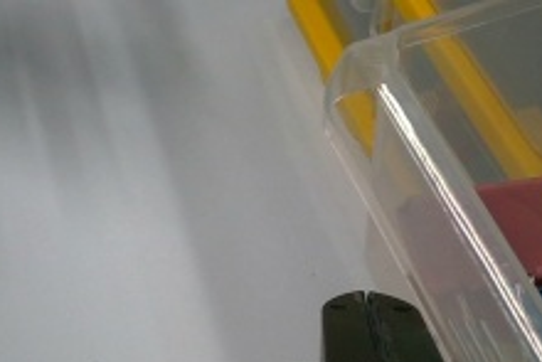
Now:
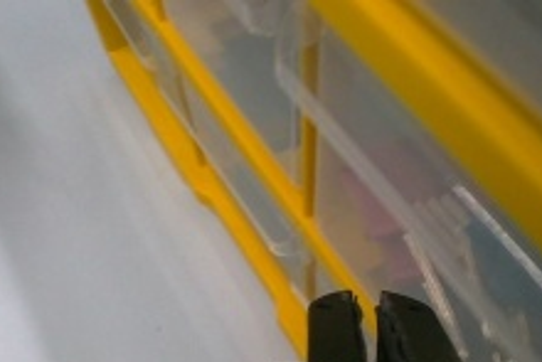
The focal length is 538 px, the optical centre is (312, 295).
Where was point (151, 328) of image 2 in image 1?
[305, 272]
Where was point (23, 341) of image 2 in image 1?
[182, 264]
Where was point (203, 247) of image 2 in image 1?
[363, 200]
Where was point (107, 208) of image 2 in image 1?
[270, 148]
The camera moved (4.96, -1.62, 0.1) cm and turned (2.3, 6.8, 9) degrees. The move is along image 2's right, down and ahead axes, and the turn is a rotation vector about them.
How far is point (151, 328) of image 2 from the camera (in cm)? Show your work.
Match in image 1: (305, 272)
Lens distortion: small
Corrected for the turn = (305, 272) rotated by (-2.3, -6.8, -9) degrees = (239, 300)
Disparity in x = 239 - 151 = 88 px
Pixels from centre = 239 - 312 = -73 px
Depth = (focal length × move right - pixels from centre × move ahead) / disparity = (538 × 4.96 - (-73) × 0.1) / 88 = (2668.48 - (-7.3)) / 88 = 2675.78 / 88 = 30.4 cm
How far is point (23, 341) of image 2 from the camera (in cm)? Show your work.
Match in image 1: (182, 264)
Lens distortion: small
Corrected for the turn = (182, 264) rotated by (-2.3, -6.8, -9) degrees = (111, 311)
Disparity in x = 111 - 23 = 88 px
Pixels from centre = 111 - 312 = -201 px
Depth = (focal length × move right - pixels from centre × move ahead) / disparity = (538 × 4.96 - (-201) × 0.1) / 88 = (2668.48 - (-20.1)) / 88 = 2688.58 / 88 = 30.6 cm
